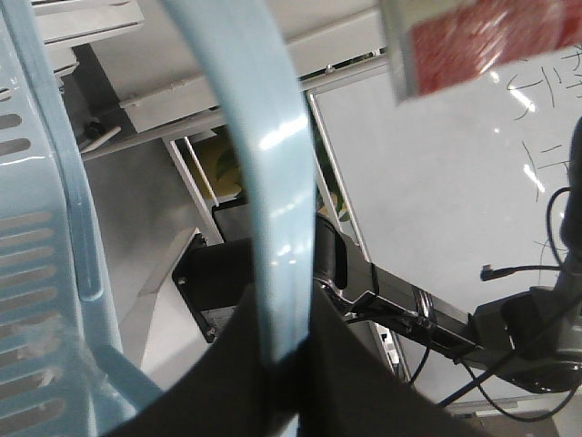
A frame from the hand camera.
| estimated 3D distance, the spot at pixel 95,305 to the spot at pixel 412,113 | 95.3 cm |
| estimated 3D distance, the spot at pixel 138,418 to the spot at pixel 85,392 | 17.5 cm |
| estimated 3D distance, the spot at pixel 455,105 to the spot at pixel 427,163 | 15.1 cm |
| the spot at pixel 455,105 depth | 103.0 cm |
